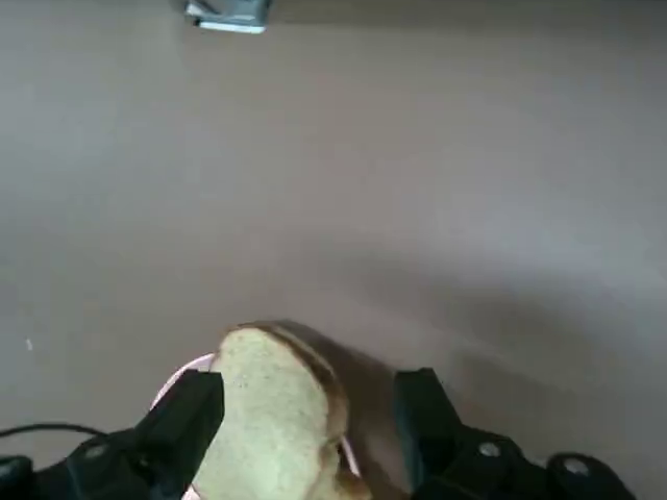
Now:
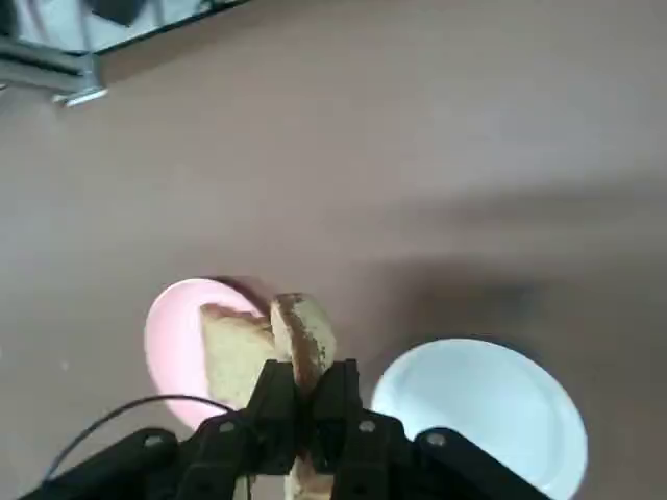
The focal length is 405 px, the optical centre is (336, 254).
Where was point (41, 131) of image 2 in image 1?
[146, 46]
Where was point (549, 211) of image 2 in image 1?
out of view
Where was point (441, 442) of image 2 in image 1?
on the gripper
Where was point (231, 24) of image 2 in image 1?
[520, 19]
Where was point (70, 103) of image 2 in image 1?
[205, 25]
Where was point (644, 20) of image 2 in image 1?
out of view
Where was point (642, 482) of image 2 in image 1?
out of view
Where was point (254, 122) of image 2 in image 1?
[486, 176]
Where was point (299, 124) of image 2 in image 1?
[568, 215]
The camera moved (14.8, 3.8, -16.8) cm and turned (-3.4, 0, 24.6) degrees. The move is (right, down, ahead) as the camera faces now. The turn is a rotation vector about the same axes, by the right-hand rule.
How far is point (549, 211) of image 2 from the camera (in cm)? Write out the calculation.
Match in image 1: out of view, so can't triangulate
Depth by eye ≈ 32.5 cm
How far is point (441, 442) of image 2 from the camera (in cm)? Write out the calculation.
Match in image 1: it moves with the camera, so can't triangulate
Depth by eye ≈ 9.7 cm
